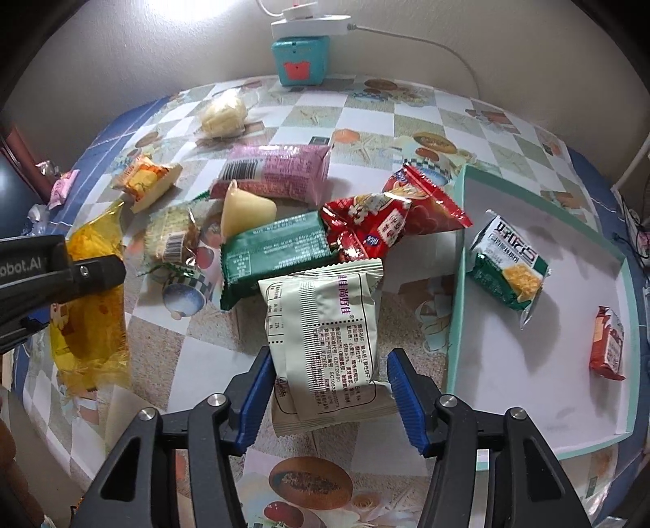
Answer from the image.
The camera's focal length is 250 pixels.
Can you tell how far the point at (378, 255) is from the camera?
Answer: 14.6cm
Quick one: the point at (467, 420) or the point at (403, 247), which is farther out from the camera?
Answer: the point at (403, 247)
Which object, the point at (389, 495) or the point at (510, 334), has more distance to the camera?
Answer: the point at (510, 334)
How far is the point at (410, 218) from where the picture was taken?
Answer: 14.2cm
Estimate how far the point at (510, 334) lies from the point at (467, 420) in the physical scene.
Answer: 13.2cm
Distance of the point at (404, 214) from camera < 30cm? Yes or no?
Answer: yes
